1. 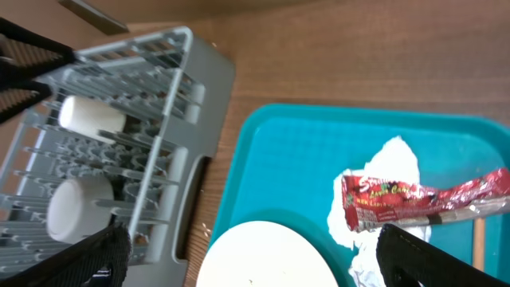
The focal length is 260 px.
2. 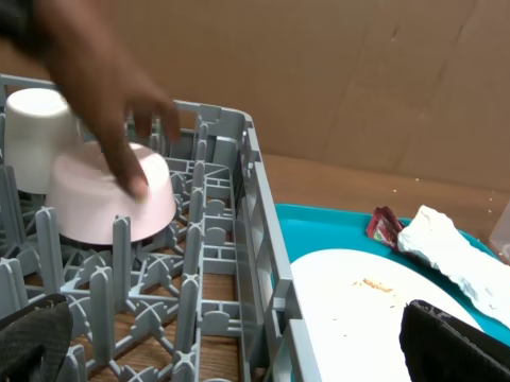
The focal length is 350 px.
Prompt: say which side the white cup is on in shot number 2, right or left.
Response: left

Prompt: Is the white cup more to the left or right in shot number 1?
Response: left

